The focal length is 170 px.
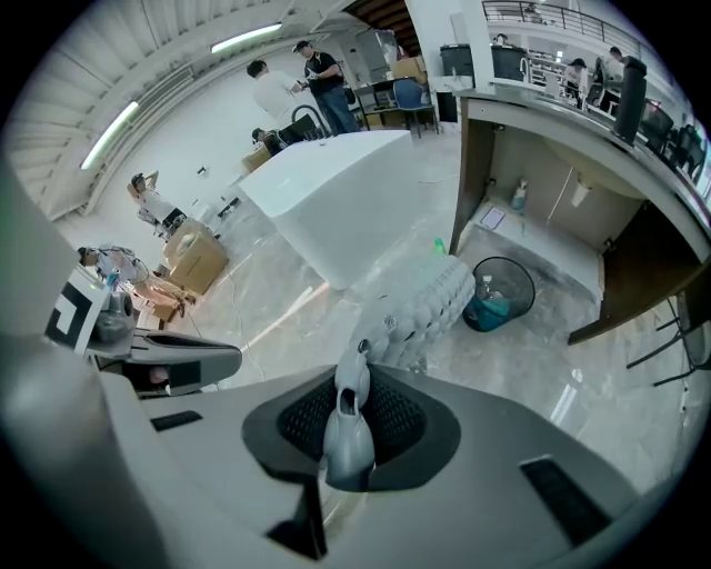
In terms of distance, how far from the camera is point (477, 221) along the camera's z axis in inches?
25.61

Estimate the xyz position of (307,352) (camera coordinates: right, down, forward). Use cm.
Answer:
(-26.6, 37.5, 87.2)

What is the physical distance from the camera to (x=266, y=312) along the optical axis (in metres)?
1.12

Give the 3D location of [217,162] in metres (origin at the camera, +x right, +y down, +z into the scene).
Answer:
(-2.838, -2.511, 2.404)

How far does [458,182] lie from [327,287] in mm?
1315

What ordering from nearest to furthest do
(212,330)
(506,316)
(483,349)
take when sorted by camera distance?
(506,316), (483,349), (212,330)

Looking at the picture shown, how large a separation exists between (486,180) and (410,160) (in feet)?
1.27

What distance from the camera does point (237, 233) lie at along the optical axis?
6.854 feet

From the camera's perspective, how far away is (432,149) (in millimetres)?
1510

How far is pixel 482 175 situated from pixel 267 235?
6.195ft

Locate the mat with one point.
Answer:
[417,306]

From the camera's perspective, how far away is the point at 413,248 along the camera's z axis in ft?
3.13

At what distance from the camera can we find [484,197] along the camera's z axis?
692 mm

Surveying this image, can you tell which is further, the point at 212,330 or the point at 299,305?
the point at 212,330

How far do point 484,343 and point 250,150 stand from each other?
182.16 inches

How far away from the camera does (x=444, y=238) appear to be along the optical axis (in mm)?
917

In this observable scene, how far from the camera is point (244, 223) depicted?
7.060ft

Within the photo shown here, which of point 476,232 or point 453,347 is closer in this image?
point 453,347
